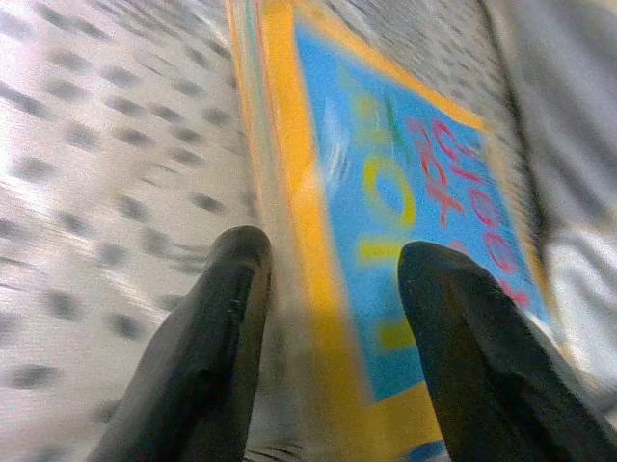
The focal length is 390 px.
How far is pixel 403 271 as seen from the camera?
0.316 feet

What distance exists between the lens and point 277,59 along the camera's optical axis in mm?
150

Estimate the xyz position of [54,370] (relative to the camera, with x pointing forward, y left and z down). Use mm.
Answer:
(95, 62, 35)

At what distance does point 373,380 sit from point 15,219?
0.340ft

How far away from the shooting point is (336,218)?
5.07 inches

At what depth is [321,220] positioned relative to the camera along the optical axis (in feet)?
0.42

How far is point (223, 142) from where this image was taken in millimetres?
139

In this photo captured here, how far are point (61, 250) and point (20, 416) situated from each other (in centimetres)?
4.0

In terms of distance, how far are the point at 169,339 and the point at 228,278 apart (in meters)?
0.02

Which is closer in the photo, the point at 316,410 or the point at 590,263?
the point at 316,410

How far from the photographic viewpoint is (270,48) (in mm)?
151

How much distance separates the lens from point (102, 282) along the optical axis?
4.23 inches

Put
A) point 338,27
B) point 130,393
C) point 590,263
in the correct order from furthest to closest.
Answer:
point 590,263 → point 338,27 → point 130,393

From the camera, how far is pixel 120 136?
0.12m

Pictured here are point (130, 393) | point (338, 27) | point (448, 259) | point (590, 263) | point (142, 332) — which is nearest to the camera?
point (130, 393)

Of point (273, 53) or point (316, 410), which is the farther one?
point (273, 53)

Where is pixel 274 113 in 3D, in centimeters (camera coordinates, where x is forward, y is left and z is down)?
(14.0, 1.3, -4.1)

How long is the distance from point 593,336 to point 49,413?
248mm

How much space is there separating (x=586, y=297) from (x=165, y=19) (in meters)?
0.25

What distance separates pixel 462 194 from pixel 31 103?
0.18m

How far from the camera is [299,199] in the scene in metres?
0.13

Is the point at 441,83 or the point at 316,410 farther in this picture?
the point at 441,83

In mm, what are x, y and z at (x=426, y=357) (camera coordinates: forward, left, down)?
(84, -25, 28)
